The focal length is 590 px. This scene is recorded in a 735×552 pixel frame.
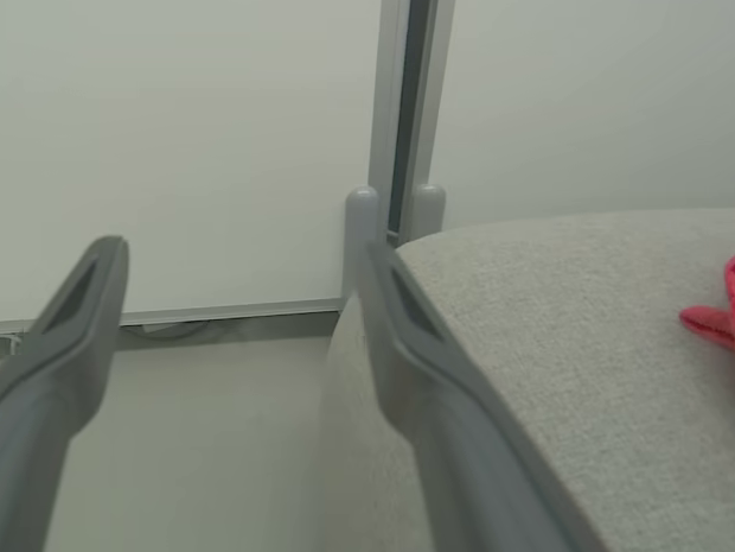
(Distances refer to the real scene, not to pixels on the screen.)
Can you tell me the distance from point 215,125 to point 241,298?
9.42 inches

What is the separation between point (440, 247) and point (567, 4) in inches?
15.03

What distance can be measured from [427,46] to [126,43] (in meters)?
0.32

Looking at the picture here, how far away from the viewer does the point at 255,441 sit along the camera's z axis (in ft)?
2.24

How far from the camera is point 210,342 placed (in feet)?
2.66

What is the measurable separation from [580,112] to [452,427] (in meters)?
0.71

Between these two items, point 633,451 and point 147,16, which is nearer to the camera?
point 633,451

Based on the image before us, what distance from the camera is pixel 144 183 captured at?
0.62 meters

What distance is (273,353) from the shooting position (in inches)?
31.64

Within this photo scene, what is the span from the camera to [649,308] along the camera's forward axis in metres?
0.33

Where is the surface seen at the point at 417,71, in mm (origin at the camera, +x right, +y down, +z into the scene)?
(54, -223, 641)

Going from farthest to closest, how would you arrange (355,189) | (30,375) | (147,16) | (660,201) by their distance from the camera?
(660,201) > (355,189) > (147,16) > (30,375)

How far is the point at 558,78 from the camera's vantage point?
68.1cm

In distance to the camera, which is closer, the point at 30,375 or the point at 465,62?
the point at 30,375

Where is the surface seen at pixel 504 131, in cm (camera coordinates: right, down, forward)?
(15.5, -16.9, 70.4)

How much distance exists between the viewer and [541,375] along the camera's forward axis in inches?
11.54

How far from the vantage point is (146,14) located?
0.53m

